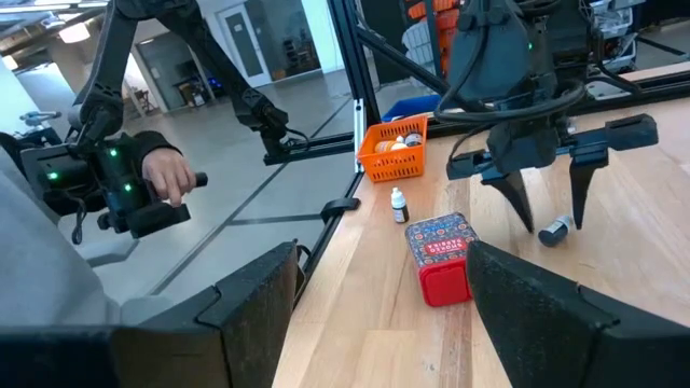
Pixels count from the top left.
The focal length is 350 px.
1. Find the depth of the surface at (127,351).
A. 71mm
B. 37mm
B.
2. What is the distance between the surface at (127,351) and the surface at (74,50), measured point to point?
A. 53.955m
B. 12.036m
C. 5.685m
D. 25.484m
C.
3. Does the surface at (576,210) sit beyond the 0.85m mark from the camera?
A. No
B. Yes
A.
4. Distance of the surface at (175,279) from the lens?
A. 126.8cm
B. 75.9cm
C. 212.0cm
C.
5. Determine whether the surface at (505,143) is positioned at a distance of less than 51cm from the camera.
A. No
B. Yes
B.
